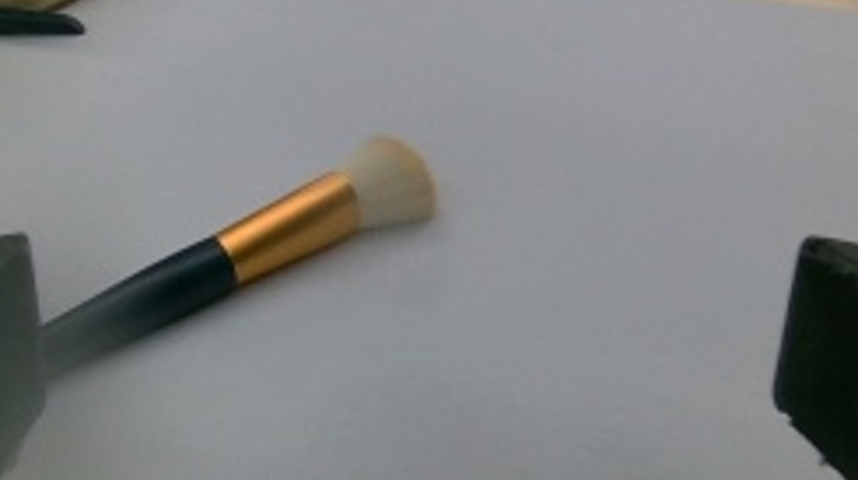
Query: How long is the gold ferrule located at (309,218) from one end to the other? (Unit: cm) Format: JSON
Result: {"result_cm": 4.4}
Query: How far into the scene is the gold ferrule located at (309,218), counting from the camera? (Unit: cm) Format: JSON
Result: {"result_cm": 23.7}
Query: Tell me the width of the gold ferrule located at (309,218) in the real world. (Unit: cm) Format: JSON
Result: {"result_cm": 1.8}
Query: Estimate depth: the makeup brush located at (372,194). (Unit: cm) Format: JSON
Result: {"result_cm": 24.5}
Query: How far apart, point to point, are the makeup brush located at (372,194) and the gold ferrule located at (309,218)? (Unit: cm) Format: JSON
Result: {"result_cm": 2.3}
